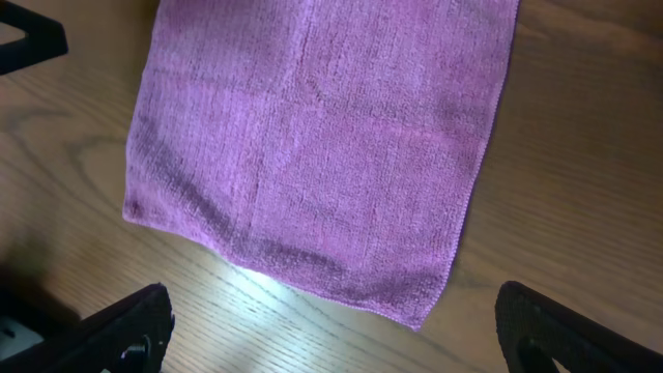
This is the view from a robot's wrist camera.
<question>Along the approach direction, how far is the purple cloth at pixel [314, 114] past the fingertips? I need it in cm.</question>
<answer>20 centimetres</answer>
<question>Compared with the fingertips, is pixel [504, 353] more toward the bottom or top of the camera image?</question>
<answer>bottom</answer>
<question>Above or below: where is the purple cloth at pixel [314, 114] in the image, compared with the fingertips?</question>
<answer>above</answer>
